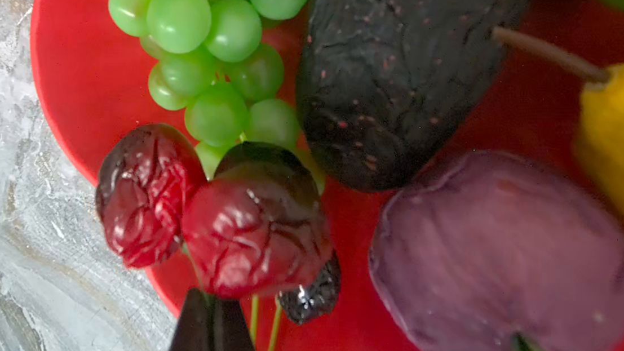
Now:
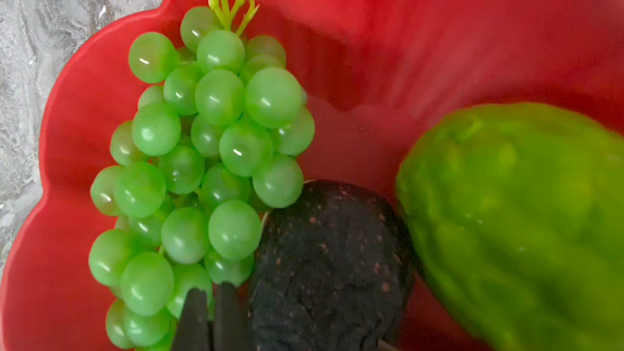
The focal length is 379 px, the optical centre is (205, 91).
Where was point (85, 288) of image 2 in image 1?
[124, 63]
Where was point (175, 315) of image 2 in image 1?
[219, 57]
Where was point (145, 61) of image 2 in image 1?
out of view
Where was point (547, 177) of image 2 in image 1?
out of view
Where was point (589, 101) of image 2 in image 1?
out of view
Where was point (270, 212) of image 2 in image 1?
out of view
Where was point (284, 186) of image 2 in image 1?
out of view
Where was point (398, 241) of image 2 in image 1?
out of view
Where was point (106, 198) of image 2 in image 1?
out of view
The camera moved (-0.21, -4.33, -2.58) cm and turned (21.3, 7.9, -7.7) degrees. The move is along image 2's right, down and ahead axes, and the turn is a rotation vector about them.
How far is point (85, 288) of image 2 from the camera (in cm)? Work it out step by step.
In image 1: (124, 63)
Lens distortion: small, but non-square pixels can throw off triangulation
Depth ≈ 16.2 cm
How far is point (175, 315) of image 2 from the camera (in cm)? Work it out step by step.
In image 1: (219, 57)
Lens distortion: small, but non-square pixels can throw off triangulation
Depth ≈ 13.6 cm
